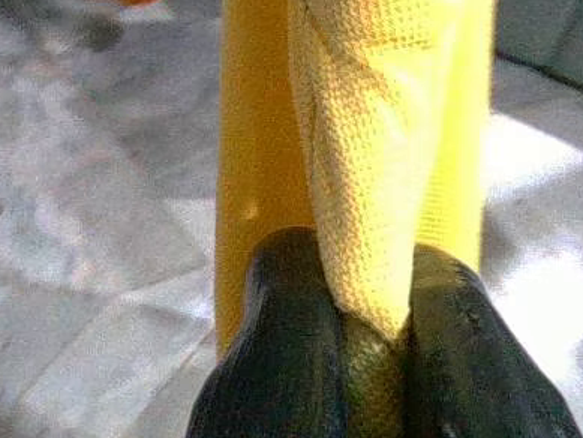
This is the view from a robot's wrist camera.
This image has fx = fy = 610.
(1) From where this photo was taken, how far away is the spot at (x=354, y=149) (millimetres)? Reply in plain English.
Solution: The z-distance from the camera to the spot at (x=354, y=149) is 67 millimetres.
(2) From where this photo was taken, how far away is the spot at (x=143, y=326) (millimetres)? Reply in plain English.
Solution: The z-distance from the camera to the spot at (x=143, y=326) is 833 millimetres.
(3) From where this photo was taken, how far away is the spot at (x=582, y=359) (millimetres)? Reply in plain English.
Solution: The z-distance from the camera to the spot at (x=582, y=359) is 828 millimetres.
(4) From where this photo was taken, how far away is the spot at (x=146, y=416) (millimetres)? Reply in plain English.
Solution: The z-distance from the camera to the spot at (x=146, y=416) is 774 millimetres.
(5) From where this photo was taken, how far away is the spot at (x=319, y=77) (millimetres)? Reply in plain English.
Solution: The z-distance from the camera to the spot at (x=319, y=77) is 69 millimetres.
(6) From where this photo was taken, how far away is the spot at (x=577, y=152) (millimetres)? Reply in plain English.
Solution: The z-distance from the camera to the spot at (x=577, y=152) is 1008 millimetres.
